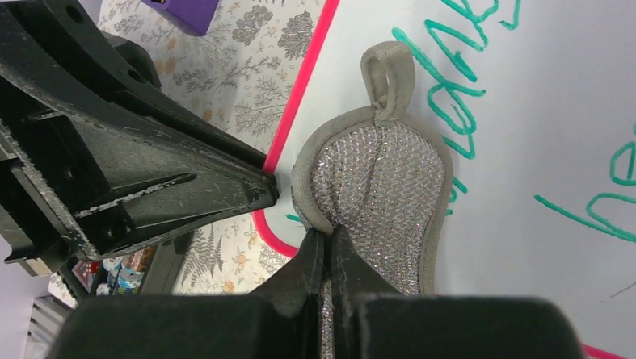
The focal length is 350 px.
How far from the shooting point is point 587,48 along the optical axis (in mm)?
171

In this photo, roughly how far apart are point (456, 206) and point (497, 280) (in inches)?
1.92

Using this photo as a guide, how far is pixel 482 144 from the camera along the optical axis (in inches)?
6.83

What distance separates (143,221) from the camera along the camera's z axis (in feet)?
0.525

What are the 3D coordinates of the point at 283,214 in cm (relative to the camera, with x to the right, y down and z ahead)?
(-1.7, 1.7, 16.9)

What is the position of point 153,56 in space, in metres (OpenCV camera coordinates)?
(-0.290, -0.216, 0.628)

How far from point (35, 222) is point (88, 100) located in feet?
0.187

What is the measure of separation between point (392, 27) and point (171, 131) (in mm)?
110

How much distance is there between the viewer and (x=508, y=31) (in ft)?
0.550

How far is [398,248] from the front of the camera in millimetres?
139

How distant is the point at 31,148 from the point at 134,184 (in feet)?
0.118

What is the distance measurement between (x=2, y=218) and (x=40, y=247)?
17 mm

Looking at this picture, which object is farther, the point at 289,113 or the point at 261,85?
the point at 261,85

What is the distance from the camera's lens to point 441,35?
166 millimetres

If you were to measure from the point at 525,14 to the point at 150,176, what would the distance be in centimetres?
19.0

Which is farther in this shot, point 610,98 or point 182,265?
point 182,265

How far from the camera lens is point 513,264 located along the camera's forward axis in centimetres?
18.3

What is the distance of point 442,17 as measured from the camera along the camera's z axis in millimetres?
165

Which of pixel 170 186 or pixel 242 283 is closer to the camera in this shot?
pixel 170 186

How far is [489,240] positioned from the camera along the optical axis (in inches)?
7.09

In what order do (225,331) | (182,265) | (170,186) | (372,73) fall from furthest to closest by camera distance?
(182,265), (170,186), (372,73), (225,331)

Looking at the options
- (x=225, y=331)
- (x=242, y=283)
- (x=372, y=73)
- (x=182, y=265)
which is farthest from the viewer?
(x=182, y=265)

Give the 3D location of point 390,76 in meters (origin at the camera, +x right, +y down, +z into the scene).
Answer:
(0.024, -0.034, 0.115)
